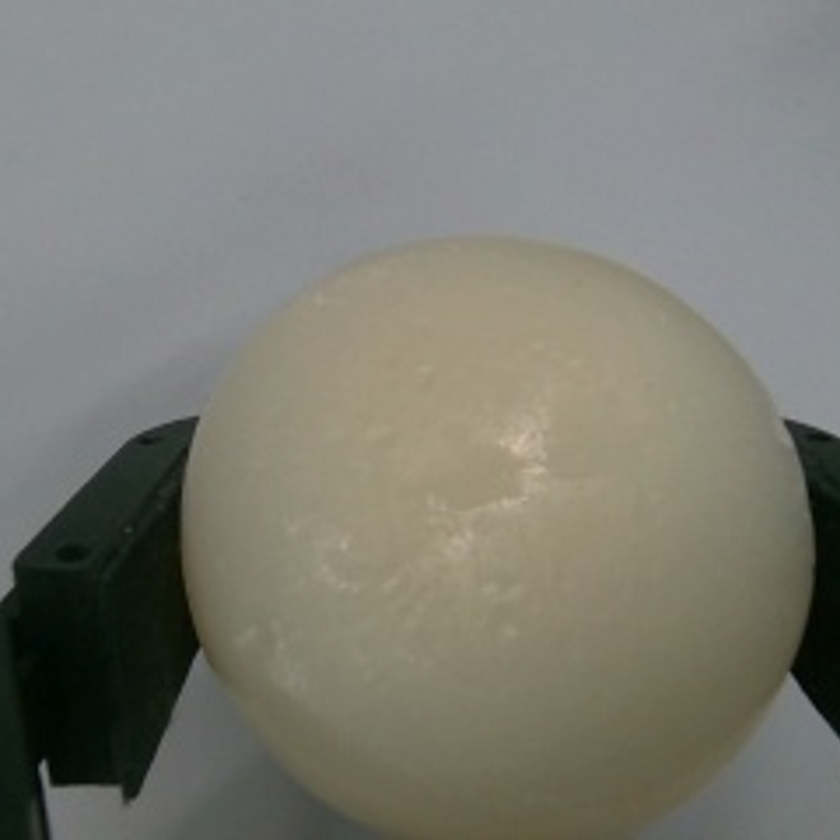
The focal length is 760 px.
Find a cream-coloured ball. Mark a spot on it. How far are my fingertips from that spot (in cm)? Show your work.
Where the fingertips would meet: at (460, 470), depth ≈ 11.4 cm
Cream-coloured ball: at (502, 530), depth ≈ 6.7 cm
Forward = object depth − fingertip depth = 6.7 − 11.4 = -4.7 cm
Right of the fingertips ≈ 0.0 cm
Down from the fingertips ≈ 0.2 cm
Straight-line distance = √(forward² + right² + down²) = √((-4.7)² + 0.0² + 0.2²) = 4.7 cm
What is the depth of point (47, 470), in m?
0.137
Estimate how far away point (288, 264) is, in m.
0.159
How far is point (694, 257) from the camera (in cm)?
16.2
